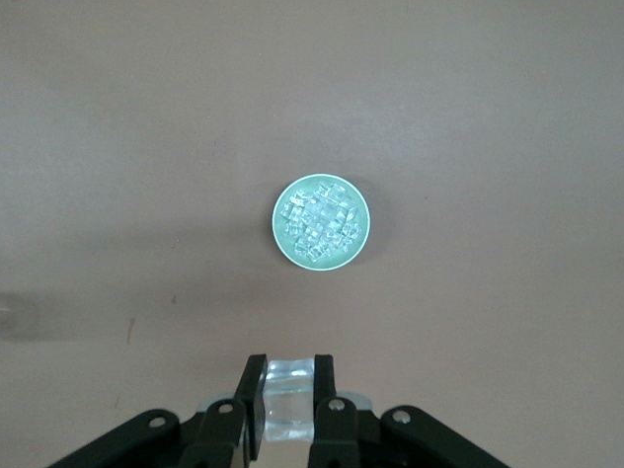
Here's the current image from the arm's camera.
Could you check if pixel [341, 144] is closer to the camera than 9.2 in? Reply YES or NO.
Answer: NO
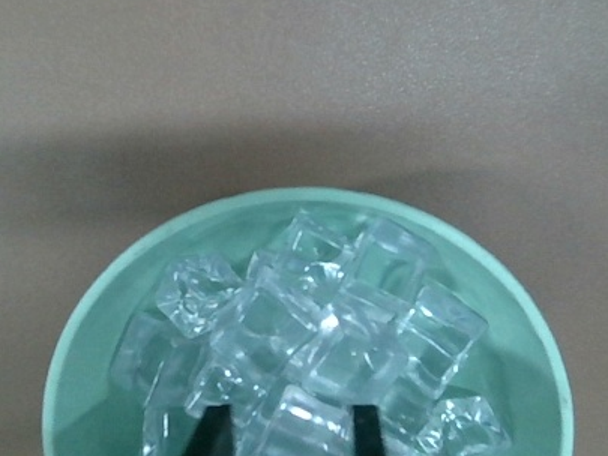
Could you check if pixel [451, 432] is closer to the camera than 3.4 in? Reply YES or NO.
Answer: NO
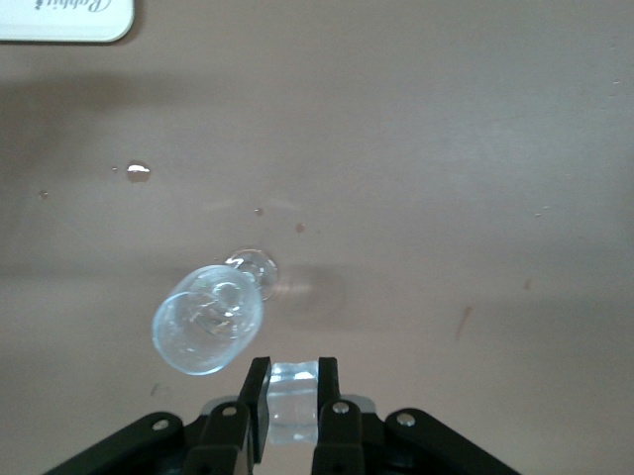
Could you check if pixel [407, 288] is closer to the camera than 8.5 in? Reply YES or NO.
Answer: NO
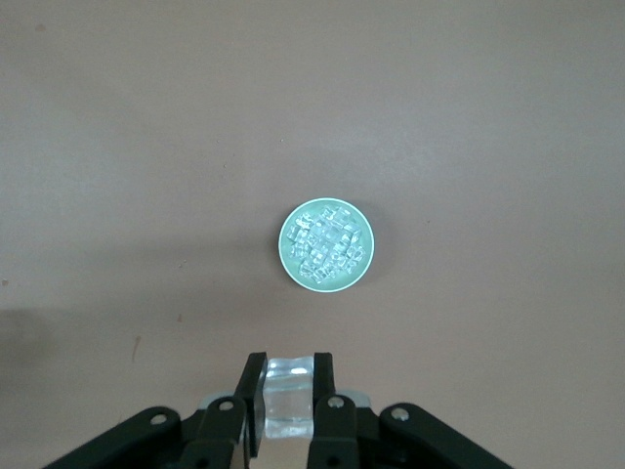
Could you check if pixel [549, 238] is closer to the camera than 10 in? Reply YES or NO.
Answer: NO
